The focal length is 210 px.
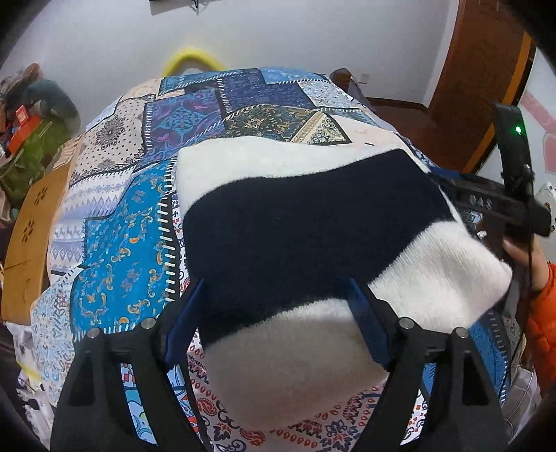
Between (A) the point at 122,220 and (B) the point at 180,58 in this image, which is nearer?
(A) the point at 122,220

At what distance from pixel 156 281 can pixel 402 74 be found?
84.85 inches

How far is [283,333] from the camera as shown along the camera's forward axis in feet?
0.314

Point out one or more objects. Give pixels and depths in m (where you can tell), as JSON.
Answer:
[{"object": "patchwork bedspread", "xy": [118, 223], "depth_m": 0.254}, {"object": "wide navy band", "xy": [306, 223]}, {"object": "cardboard box", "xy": [31, 223]}, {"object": "yellow tube", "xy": [194, 56], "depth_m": 0.889}, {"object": "orange sleeve", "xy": [542, 313]}]

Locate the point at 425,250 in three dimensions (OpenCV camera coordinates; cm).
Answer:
(9.6, 1.7, 11.3)

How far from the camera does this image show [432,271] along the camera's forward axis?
0.108 meters

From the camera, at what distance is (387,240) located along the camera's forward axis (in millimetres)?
121

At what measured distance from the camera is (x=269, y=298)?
0.104 m

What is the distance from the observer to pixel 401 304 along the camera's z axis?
0.335 feet

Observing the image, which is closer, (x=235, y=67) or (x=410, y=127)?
(x=235, y=67)

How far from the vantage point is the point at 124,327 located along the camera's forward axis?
160 mm

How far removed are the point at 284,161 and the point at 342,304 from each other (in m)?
0.121

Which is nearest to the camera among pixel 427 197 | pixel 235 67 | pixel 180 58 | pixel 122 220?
pixel 427 197

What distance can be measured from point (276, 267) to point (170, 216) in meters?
0.155

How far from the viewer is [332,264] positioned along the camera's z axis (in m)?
0.115

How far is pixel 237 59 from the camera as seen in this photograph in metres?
1.013

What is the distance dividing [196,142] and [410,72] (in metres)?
2.051

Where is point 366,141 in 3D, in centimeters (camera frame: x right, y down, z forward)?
(13.0, -12.2, 27.8)
